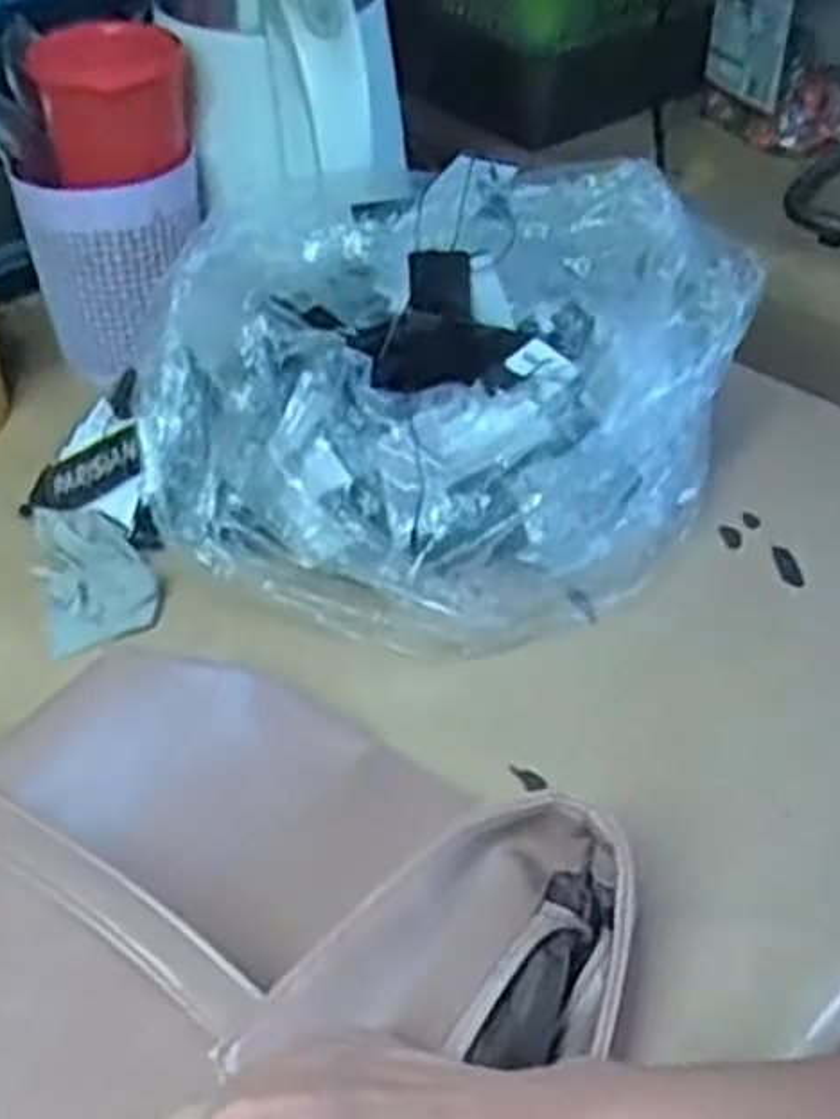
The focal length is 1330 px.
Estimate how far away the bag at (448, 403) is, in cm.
58.3
